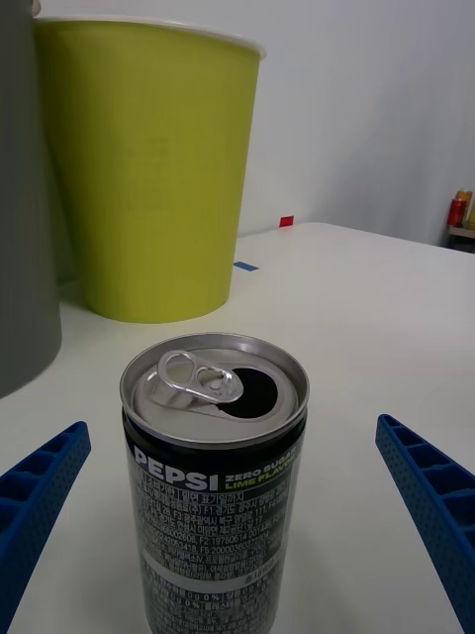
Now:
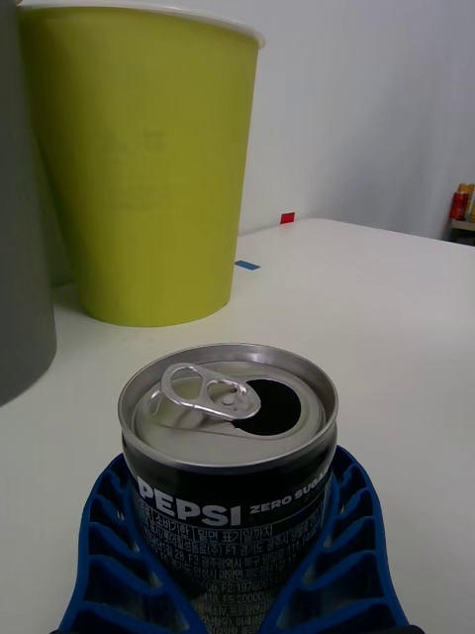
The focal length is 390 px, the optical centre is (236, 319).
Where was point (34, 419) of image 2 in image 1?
[40, 406]
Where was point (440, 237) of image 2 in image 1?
[438, 243]
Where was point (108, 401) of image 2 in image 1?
[110, 391]
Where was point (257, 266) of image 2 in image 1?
[256, 268]
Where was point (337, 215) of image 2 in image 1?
[336, 219]
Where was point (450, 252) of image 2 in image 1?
[444, 257]
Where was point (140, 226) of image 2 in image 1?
[143, 226]
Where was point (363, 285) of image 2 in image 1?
[357, 288]
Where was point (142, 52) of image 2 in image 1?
[150, 63]
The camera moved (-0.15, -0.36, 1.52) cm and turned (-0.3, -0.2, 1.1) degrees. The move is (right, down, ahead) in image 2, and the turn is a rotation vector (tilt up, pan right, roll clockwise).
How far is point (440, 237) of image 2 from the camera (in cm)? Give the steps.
In image 1: (438, 243)
Lens distortion: small
Corrected for the turn = (438, 243) rotated by (0.3, 0.2, -1.1) degrees = (438, 237)
Parallax in x = 438 - 440 = -2 px, too small to triangulate
Depth by eye ≈ 148.8 cm
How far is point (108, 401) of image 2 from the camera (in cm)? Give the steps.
In image 1: (110, 391)
Lens distortion: small
Corrected for the turn = (110, 391) rotated by (0.3, 0.2, -1.1) degrees = (113, 391)
Parallax in y = 391 - 401 = -10 px
Pixels from centre = 391 - 319 = 72 px
Depth = (focal length × move down - pixels from centre × move ahead) / parallax = (390 × (-0.36) - 72 × 1.52) / (-10) = (-140.4 - 109.44) / (-10) = -249.84 / (-10) = 25.0 cm
